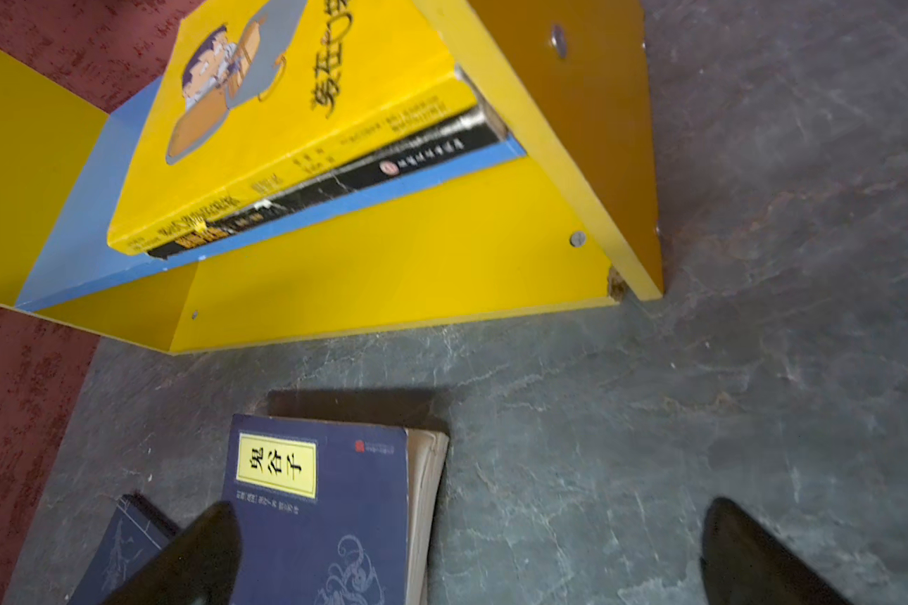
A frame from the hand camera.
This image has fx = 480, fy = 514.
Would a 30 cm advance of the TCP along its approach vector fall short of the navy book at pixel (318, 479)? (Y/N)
N.
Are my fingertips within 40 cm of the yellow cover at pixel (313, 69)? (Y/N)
Y.
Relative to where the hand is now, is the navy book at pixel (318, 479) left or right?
Left, I think.
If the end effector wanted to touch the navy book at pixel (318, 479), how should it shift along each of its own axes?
You'd move 8.7 cm to the left, 15.8 cm down and 14.5 cm forward.
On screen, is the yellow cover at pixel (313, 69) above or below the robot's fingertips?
In the picture, the yellow cover at pixel (313, 69) is above the robot's fingertips.
